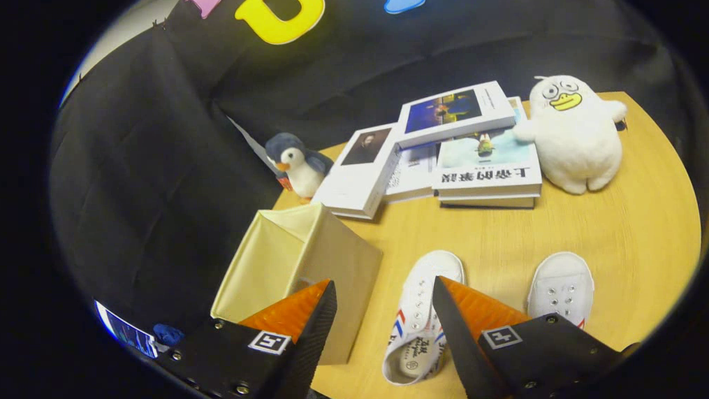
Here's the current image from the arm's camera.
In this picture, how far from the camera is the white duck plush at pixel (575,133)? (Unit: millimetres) About 179 mm from the camera.
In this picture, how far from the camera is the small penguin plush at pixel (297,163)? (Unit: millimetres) About 559 mm from the camera.
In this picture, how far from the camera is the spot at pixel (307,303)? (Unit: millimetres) About 112 mm from the camera.
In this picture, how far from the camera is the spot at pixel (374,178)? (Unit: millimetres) About 460 mm from the camera.
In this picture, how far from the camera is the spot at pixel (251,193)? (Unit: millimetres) About 1132 mm from the camera.
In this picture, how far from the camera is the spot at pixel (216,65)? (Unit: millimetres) About 719 mm from the camera.
